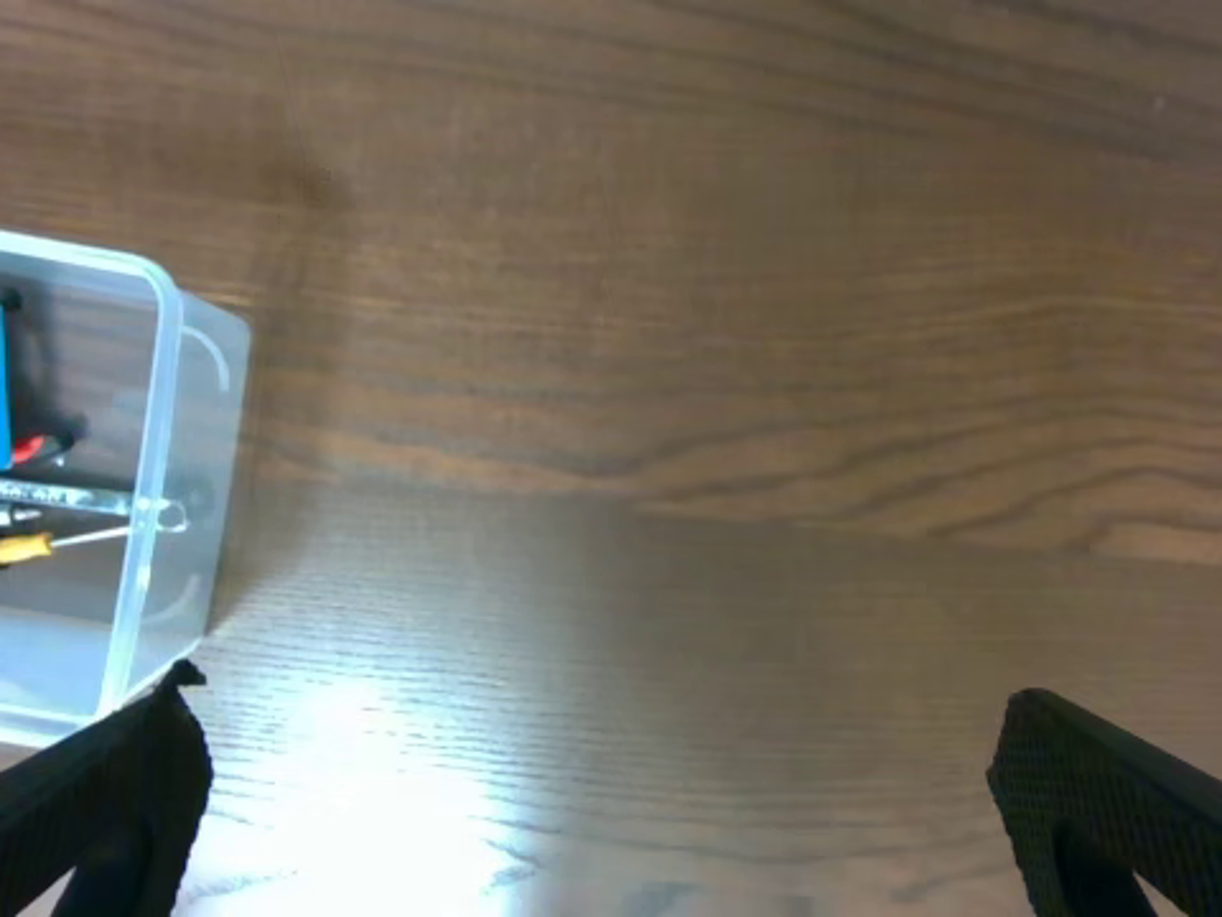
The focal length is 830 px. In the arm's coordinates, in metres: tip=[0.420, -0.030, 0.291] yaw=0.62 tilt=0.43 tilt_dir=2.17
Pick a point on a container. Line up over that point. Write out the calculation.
Container: pixel (8, 653)
Going straight down, the gripper lands at: (592, 531)
Gap right in the picture ≈ -0.286 m
Gap up in the picture ≈ -0.061 m
Picture right, in the arm's axes = (cos(yaw), sin(yaw)) = (cos(0.62), sin(0.62)) = (0.814, 0.581)
Picture up, in the arm's axes = (-sin(yaw), cos(yaw)) = (-0.581, 0.814)
Move = gap right * picture right + gap up * picture up = -0.286 * (0.814, 0.581) + (-0.061) * (-0.581, 0.814) = (-0.197, -0.216) m
Goal = tip + move = (0.420, -0.030) + (-0.197, -0.216) = (0.223, -0.246) m
Distance to move = sqrt((-0.197)^2 + (-0.216)^2) = 0.292 m
Lined up before the move (within 0.02 m)? 0.292 >= 0.02, so no
